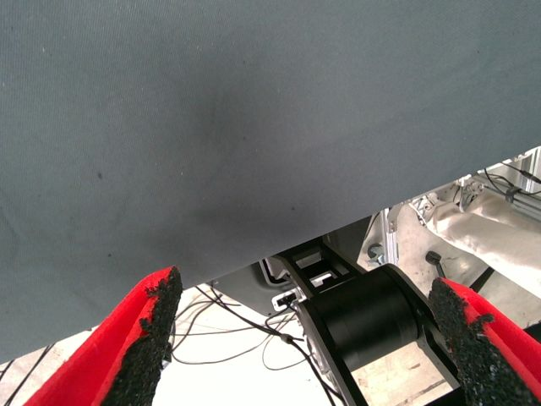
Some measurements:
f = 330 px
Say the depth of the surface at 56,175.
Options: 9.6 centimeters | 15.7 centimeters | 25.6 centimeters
15.7 centimeters
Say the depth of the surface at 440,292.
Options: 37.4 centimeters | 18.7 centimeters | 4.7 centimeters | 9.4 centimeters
9.4 centimeters
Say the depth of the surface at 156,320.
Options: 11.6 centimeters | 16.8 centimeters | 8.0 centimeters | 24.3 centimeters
8.0 centimeters
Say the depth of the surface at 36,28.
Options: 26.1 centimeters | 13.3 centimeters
13.3 centimeters
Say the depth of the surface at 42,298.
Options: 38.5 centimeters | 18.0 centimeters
18.0 centimeters
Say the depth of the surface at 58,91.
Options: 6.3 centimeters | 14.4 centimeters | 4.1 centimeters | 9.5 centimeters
14.4 centimeters
